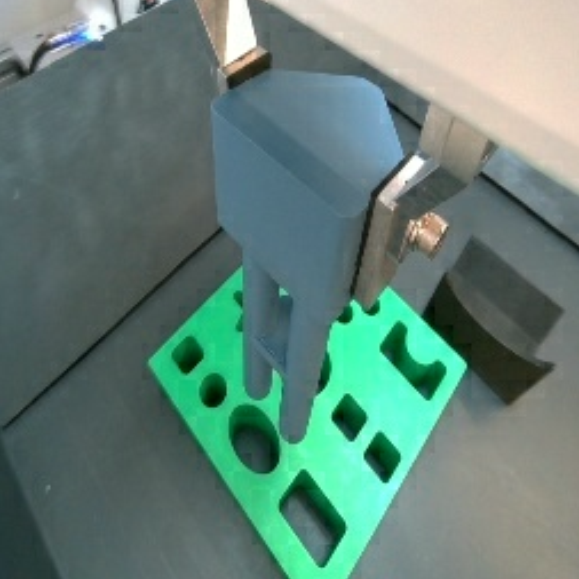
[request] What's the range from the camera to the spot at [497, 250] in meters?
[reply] The estimated depth of the spot at [497, 250] from the camera is 0.497 m.
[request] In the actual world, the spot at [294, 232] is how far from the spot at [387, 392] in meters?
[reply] The 3D distance between the spot at [294, 232] and the spot at [387, 392] comes to 0.255 m.
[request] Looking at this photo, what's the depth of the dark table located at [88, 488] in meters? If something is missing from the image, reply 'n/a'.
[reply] The range from the camera to the dark table located at [88, 488] is 0.344 m.
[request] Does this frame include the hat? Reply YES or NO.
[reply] NO.
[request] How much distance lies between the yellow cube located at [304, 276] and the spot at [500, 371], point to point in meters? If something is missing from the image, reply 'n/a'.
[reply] n/a
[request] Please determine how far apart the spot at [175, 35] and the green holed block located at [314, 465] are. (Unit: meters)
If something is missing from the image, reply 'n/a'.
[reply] The spot at [175, 35] and the green holed block located at [314, 465] sit about 0.417 m from each other.
